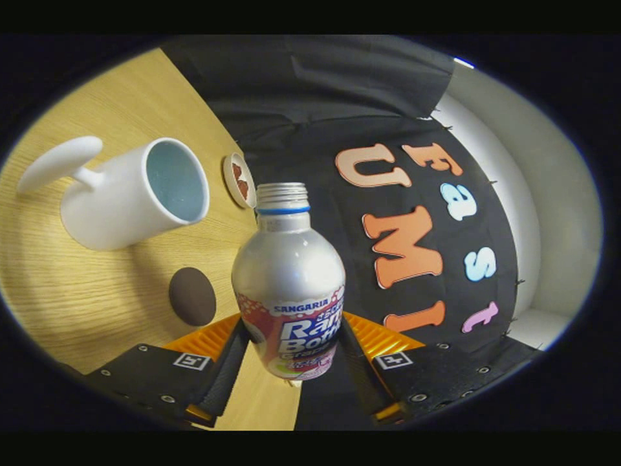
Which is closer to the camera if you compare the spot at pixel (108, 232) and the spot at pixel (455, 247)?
the spot at pixel (108, 232)
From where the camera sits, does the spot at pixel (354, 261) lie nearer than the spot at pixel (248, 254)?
no
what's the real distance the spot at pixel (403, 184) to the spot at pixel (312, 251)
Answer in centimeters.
90 cm
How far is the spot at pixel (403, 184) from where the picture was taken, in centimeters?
85 cm
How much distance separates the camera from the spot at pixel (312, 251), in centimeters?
10 cm
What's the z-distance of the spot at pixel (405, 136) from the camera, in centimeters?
89 cm
